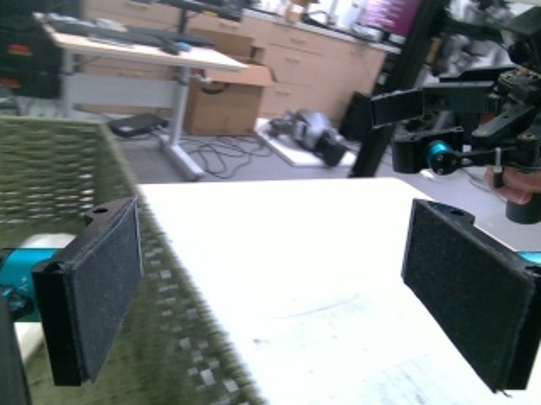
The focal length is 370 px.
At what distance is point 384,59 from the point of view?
3450 millimetres

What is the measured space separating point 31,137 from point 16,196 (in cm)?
6.4

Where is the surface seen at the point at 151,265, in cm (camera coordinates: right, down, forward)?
(-7.9, 4.2, 23.5)

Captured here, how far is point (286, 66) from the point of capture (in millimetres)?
2989

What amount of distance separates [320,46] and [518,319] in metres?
3.278

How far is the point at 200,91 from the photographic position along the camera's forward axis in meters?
2.379

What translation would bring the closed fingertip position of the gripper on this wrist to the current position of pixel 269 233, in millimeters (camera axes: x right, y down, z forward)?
(-1, 33, 370)

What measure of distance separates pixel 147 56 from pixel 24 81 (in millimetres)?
1478

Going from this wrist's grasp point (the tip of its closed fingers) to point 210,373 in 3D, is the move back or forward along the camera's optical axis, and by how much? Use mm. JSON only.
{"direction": "forward", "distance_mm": 66}

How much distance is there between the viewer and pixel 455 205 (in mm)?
2709

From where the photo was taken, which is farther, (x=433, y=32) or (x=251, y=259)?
(x=433, y=32)

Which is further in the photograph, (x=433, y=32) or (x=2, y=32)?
(x=2, y=32)

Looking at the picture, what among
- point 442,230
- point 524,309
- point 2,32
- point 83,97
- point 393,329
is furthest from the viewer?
point 2,32

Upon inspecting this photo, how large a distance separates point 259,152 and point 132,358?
234.0 cm

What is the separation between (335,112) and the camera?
3468 mm

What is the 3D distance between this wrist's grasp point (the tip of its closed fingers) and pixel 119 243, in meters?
0.046

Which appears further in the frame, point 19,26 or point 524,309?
point 19,26

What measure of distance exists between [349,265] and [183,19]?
1930mm

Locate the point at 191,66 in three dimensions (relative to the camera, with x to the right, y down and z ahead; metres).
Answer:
(-0.336, -0.578, 1.531)

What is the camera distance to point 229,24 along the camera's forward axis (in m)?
2.585

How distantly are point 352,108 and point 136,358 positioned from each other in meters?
3.284

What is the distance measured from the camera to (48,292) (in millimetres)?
61

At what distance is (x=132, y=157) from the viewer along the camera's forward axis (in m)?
1.981

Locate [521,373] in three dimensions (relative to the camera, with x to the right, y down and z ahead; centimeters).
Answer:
(4.4, 3.1, 6.9)

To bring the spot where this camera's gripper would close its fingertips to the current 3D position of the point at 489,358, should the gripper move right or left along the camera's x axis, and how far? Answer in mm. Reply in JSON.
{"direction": "right", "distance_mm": 42}

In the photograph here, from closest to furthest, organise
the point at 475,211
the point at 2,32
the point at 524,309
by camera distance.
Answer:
the point at 524,309, the point at 2,32, the point at 475,211

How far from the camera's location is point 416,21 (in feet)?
4.472
